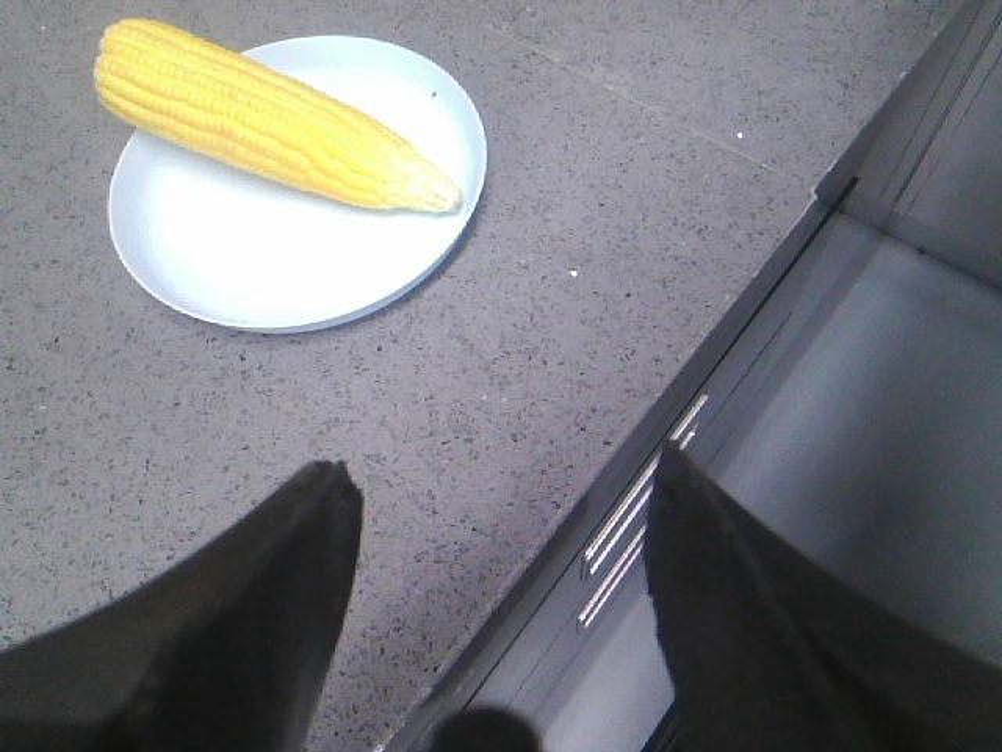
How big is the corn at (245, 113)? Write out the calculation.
Actual size ≈ 18.2 cm
Edge pixels: (99, 53), (460, 202)
Size in pixels = √((460 − 99)² + (202 − 53)²) = 391 px
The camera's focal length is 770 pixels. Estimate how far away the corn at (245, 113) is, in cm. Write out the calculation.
Distance = focal length × actual size / size in pixels = 770 × 18.2 / 391 = 35.8 cm
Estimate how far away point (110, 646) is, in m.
0.07
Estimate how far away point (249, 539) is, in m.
0.09
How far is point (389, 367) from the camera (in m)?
0.34
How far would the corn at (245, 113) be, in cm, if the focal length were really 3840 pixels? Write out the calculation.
Distance = focal length × actual size / size in pixels = 3840 × 18.2 / 391 = 178.7 cm
